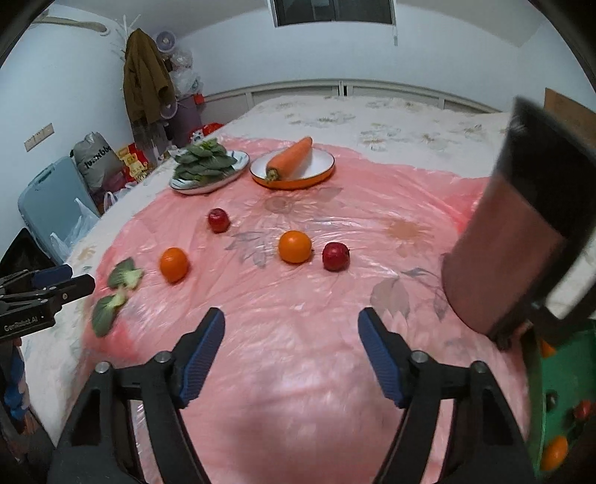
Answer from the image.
Do you know how wide the small red apple at 336,254 is (centimeters)? Return JSON.
Answer: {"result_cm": 3.1}
What width must the gripper clear to close on the small orange at 294,247 (centimeters)? Return JSON.
Answer: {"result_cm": 3.9}
